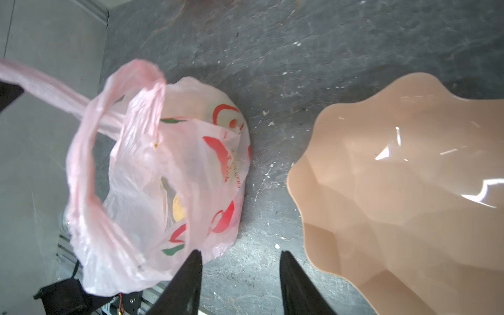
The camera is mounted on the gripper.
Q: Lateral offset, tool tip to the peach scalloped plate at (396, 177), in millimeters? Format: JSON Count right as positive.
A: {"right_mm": 211}
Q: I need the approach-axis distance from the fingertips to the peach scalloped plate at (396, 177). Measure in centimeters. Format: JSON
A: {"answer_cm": 14.7}
